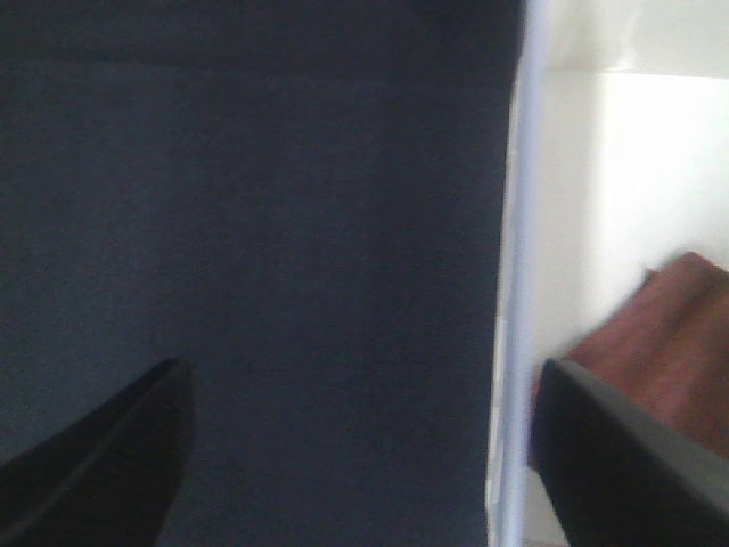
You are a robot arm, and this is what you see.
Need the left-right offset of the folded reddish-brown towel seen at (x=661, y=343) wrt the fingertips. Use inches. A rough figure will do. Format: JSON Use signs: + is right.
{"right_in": 8}

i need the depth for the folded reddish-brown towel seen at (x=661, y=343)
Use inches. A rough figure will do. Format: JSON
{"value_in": 15}

